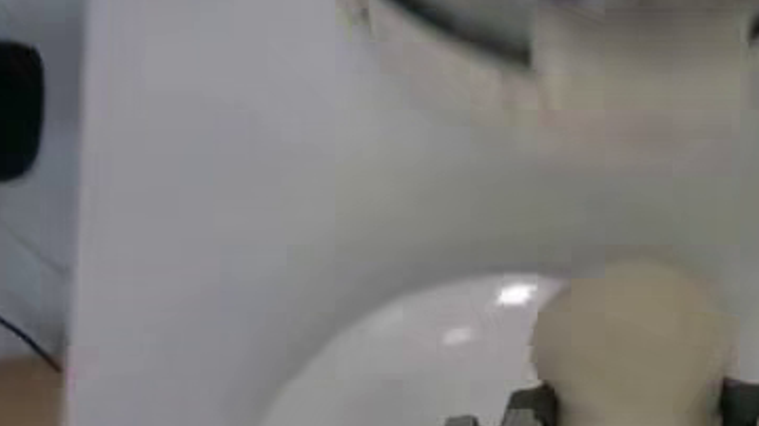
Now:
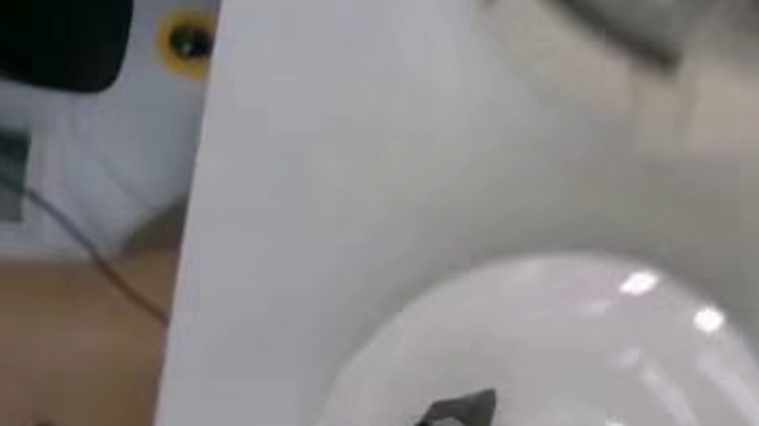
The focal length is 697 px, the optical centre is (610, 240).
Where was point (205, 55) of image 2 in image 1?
hidden
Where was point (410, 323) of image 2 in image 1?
[324, 370]
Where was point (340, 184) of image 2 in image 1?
[236, 234]
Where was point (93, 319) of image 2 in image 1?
[47, 414]
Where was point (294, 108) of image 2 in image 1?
[178, 162]
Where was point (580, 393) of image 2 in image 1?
hidden
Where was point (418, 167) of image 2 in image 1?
[318, 206]
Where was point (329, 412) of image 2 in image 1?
out of view
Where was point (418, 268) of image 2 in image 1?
[330, 312]
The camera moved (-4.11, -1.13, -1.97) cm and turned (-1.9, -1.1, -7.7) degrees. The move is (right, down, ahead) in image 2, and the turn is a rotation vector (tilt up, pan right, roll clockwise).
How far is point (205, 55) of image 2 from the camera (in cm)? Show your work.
Same point in image 1: hidden, so can't triangulate
Estimated depth ≈ 87.2 cm
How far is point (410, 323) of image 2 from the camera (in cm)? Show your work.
Same point in image 1: (324, 370)
Lens distortion: small
With the camera's turn undone = (324, 370) rotated by (1.9, 1.1, 7.7) degrees = (328, 307)
Disparity in x = 328 − 410 = -82 px
Pixels from centre = 328 − 610 = -282 px
Depth = (focal length × move right − pixels from centre × move ahead) ÷ disparity = (697 × (-4.11) − (-282) × (-1.97)) ÷ (-82) = (-2864.67 − 555.54) ÷ (-82) = -3420.21 ÷ (-82) = 41.7 cm
